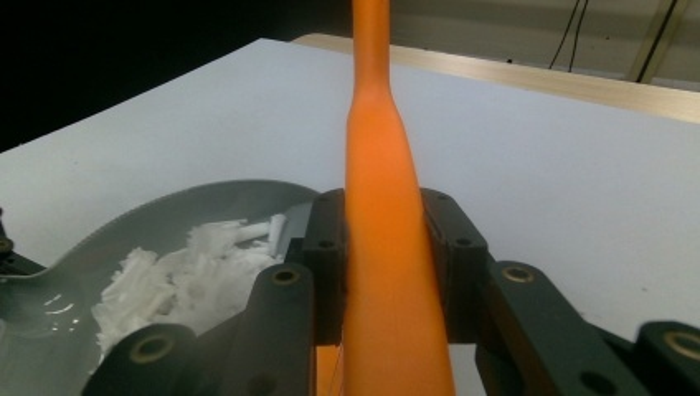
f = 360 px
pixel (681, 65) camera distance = 108.5 cm
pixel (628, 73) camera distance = 116.0 cm
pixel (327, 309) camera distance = 8.0 cm
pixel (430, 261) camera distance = 8.6 cm
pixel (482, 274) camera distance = 7.6 cm
